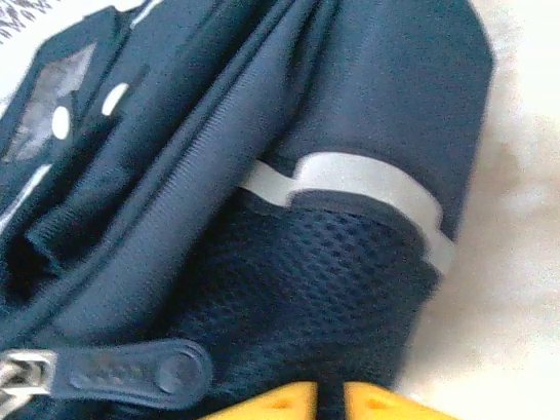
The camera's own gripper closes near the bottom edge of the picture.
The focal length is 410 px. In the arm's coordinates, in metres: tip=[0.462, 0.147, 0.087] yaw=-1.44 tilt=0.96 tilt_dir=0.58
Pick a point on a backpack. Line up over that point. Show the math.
Backpack: pixel (236, 175)
Going straight down, the gripper lands at: (331, 403)
Offset right in the image: about -0.013 m
Offset up in the image: about 0.053 m
Image right, in the arm's axes = (cos(yaw), sin(yaw)) = (cos(-1.44), sin(-1.44)) = (0.130, -0.991)
Image up, in the arm's axes = (-sin(yaw), cos(yaw)) = (0.991, 0.130)
Move = offset right * image right + offset up * image up = -0.013 * (0.130, -0.991) + 0.053 * (0.991, 0.130) = (0.051, 0.020) m
Goal = tip + move = (0.462, 0.147) + (0.051, 0.020) = (0.513, 0.167) m
Distance to move = sqrt(0.051^2 + 0.020^2) = 0.055 m
Lined up before moving (within 0.02 m)? 0.055 >= 0.02, so no
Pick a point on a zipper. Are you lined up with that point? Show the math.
Zipper: pixel (165, 374)
Going straight down, the gripper lands at: (331, 403)
Offset right in the image: about -0.017 m
Offset up in the image: about 0.005 m
Image right, in the arm's axes = (cos(yaw), sin(yaw)) = (cos(-1.44), sin(-1.44)) = (0.130, -0.991)
Image up, in the arm's axes = (-sin(yaw), cos(yaw)) = (0.991, 0.130)
Move = offset right * image right + offset up * image up = -0.017 * (0.130, -0.991) + 0.005 * (0.991, 0.130) = (0.003, 0.017) m
Goal = tip + move = (0.462, 0.147) + (0.003, 0.017) = (0.465, 0.164) m
Distance to move = sqrt(0.003^2 + 0.017^2) = 0.017 m
Lined up (within 0.02 m)? 0.017 < 0.02, so yes
